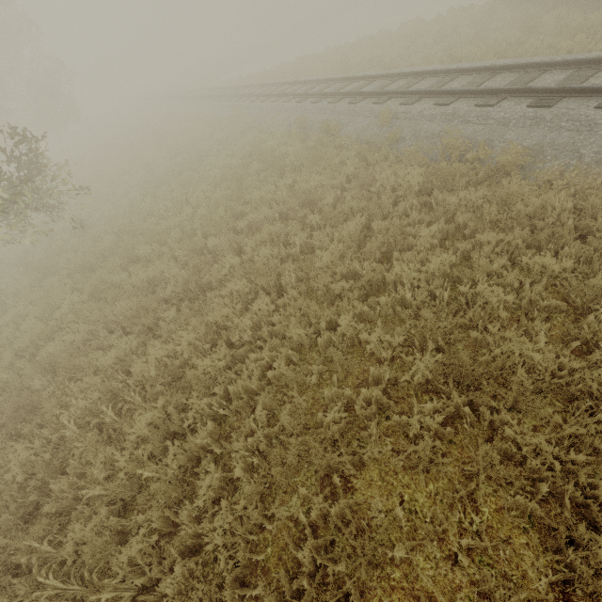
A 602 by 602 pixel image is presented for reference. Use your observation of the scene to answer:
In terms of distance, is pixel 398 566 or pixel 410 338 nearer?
pixel 398 566

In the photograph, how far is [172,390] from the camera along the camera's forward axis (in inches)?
189

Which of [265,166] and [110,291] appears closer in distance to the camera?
[110,291]

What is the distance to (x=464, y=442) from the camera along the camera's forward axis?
3.34 meters

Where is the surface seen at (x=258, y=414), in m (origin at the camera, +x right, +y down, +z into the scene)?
(-0.57, 1.50, 3.99)

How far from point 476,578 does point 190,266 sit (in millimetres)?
6580

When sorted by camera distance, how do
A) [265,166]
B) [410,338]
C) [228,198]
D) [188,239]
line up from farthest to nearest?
[265,166] → [228,198] → [188,239] → [410,338]

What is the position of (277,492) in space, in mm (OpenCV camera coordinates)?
(-275, 2280, 3586)

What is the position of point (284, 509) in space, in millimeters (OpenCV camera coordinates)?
(-188, 2385, 3445)

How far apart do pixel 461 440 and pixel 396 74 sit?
1247 cm

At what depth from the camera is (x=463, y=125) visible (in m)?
7.31

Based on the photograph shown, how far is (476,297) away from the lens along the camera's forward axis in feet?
14.1

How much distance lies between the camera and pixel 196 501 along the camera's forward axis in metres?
3.42

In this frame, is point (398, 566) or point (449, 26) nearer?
point (398, 566)

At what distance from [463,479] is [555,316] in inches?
98.8

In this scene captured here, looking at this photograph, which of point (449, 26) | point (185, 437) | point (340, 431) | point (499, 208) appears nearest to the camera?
point (340, 431)

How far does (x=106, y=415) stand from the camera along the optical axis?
454 centimetres

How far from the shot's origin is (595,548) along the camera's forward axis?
2.38m

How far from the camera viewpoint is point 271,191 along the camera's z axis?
8516mm

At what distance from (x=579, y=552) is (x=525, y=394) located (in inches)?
50.6

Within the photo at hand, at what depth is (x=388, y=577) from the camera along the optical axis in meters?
2.81
